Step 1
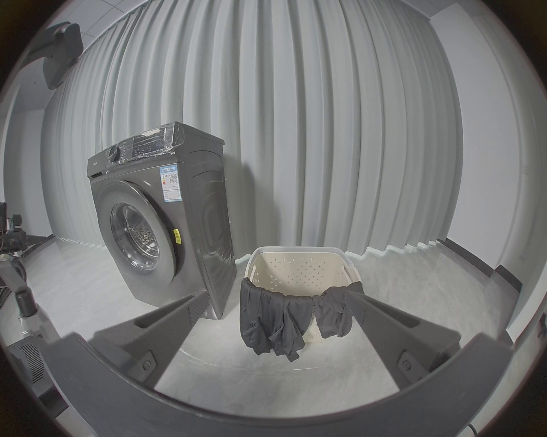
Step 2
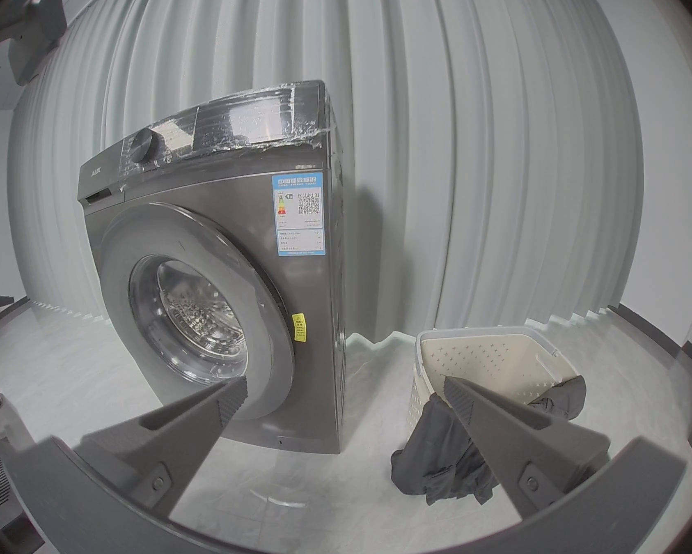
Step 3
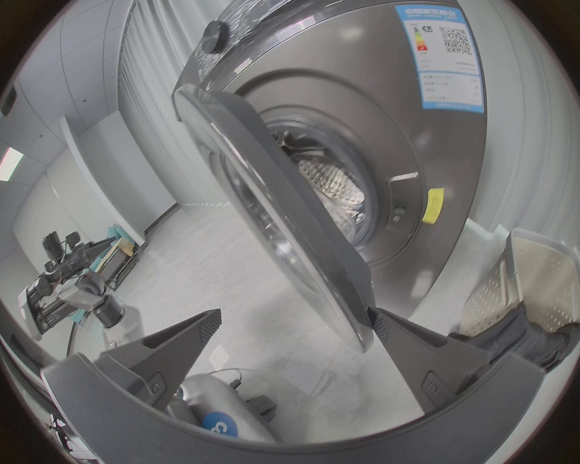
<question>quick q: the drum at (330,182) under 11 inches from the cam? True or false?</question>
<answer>False.</answer>
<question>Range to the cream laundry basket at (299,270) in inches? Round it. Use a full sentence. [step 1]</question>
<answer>The cream laundry basket at (299,270) has a depth from the camera of 26 inches.</answer>
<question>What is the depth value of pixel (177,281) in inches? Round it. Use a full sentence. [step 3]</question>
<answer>From where the picture was taken, pixel (177,281) is about 42 inches away.</answer>
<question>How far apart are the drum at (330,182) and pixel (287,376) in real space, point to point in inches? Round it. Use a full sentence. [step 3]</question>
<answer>The direct distance between the drum at (330,182) and pixel (287,376) works out to 28 inches.</answer>
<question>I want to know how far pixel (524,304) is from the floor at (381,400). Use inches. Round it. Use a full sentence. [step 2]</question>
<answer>The 3D distance between pixel (524,304) and the floor at (381,400) comes to 35 inches.</answer>
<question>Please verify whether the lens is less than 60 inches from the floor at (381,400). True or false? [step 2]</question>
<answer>True.</answer>
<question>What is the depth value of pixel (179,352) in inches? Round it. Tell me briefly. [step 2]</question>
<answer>The camera's distance to pixel (179,352) comes out to 17 inches.</answer>
